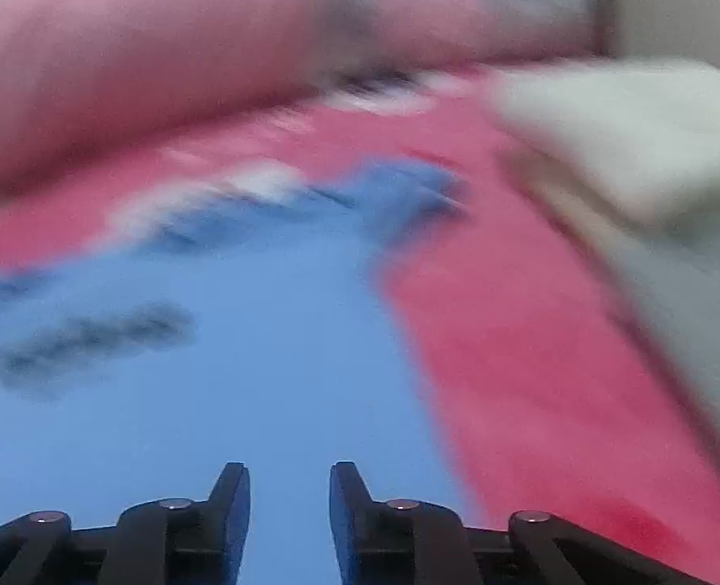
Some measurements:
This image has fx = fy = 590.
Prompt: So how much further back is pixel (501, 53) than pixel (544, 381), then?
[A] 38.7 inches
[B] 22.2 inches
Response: B

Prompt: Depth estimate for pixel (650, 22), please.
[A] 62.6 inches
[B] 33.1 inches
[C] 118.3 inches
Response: A

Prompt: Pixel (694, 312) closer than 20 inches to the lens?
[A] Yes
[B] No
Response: A

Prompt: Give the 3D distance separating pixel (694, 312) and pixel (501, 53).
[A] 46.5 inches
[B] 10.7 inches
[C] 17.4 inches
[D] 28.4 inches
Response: D

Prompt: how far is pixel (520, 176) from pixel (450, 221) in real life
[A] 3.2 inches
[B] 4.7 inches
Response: A

